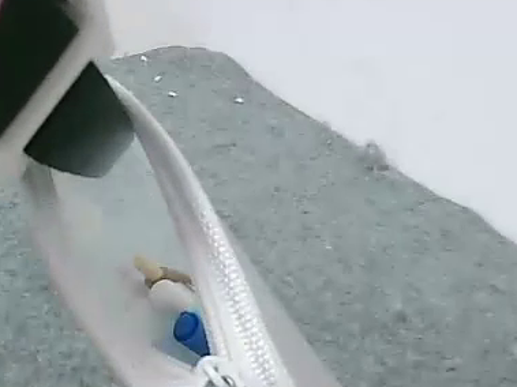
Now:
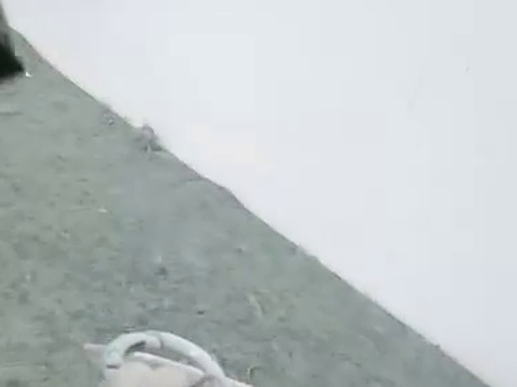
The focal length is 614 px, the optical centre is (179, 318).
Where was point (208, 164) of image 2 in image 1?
[442, 178]
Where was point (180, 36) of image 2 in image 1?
[410, 36]
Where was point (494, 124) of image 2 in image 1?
out of view
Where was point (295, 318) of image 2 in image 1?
out of view
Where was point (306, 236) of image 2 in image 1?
out of view
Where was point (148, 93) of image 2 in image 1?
[369, 103]
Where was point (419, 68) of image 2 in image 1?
out of view
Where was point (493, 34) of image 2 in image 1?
out of view
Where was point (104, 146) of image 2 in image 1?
[324, 171]
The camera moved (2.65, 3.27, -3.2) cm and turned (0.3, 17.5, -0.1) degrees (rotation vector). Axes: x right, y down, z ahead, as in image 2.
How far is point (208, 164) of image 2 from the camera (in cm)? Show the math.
Match in image 1: (442, 178)
Lens distortion: small
Corrected for the turn = (442, 178) rotated by (-0.3, -17.5, 0.1) degrees = (240, 192)
Shift in x = 240 - 208 = 32 px
Pixels from centre = 240 - 179 = 61 px
Depth = (focal length × move right - pixels from centre × move ahead) / shift = (614 × 2.65 - 61 × (-3.2)) / 32 = (1627.1 - (-195.2)) / 32 = 1822.3 / 32 = 56.9 cm
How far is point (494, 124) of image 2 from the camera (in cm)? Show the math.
Match in image 1: out of view, so can't triangulate
Estimated depth ≈ 42.0 cm
